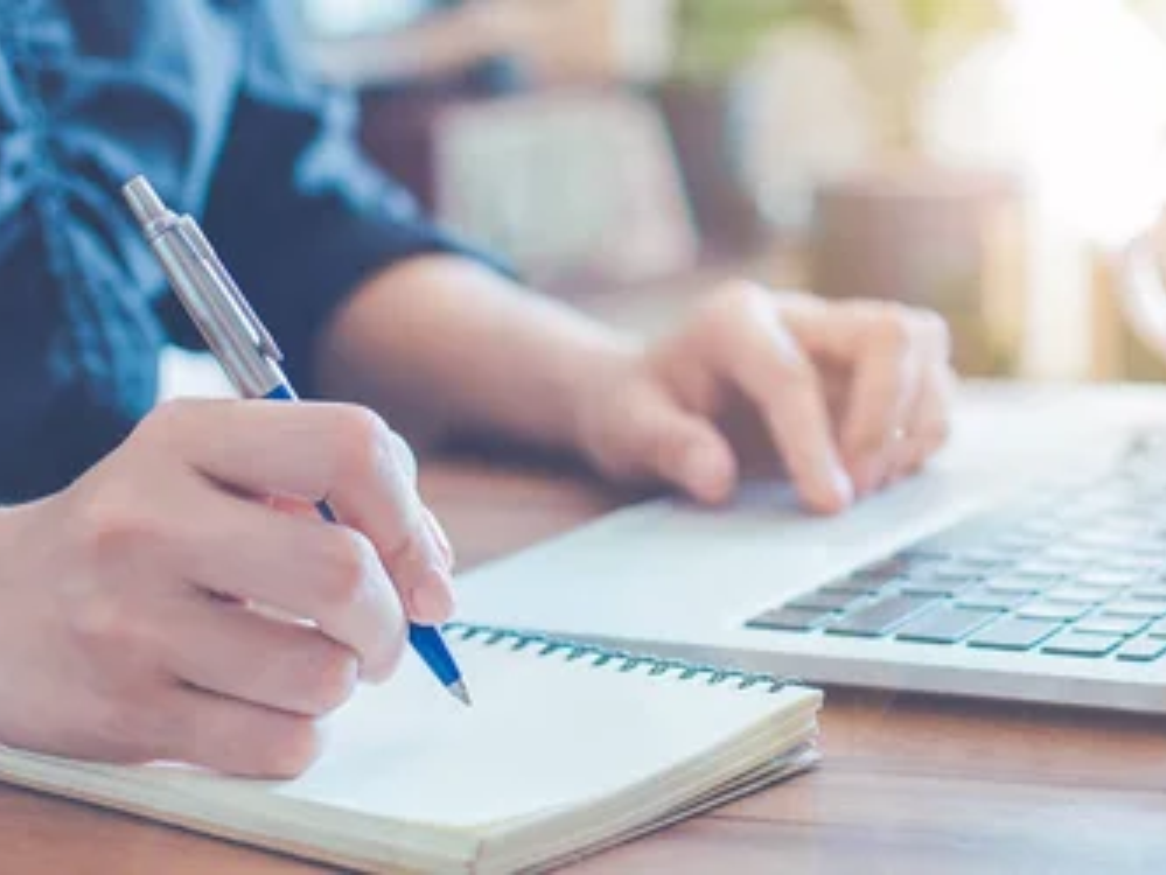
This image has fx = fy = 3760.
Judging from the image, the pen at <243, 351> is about 14.1 cm long.
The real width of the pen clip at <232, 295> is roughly 0.5 cm.
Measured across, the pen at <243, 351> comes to 1.2 cm.
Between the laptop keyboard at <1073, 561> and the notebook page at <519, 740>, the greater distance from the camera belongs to the laptop keyboard.
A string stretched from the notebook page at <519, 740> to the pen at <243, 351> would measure 11.2 cm.
